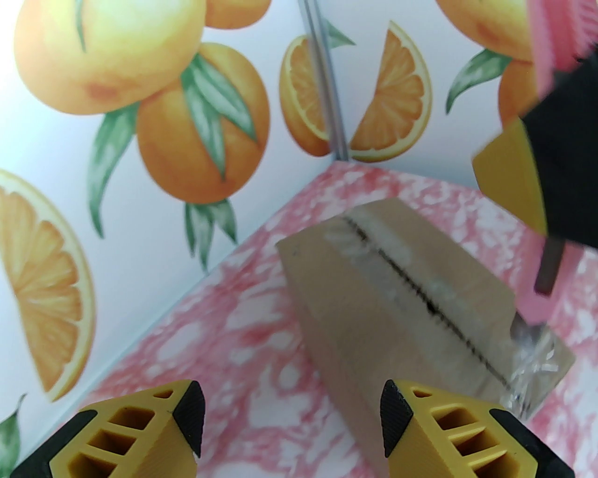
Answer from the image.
As far as I can tell, the pink cutter seen at <537, 309> is 10.1 cm from the camera.
The depth at the point at <247, 467> is 26.9 cm.
The estimated depth of the point at <76, 142> from the camera is 31.6 cm.
As far as I can tell, the point at <389, 276> is 21.6 cm from the camera.
Seen from the camera, the point at <89, 231> lies at a depth of 36.5 cm.
The nearer to the camera, of the point at <174, 419> and the point at <344, 343>, is the point at <174, 419>.
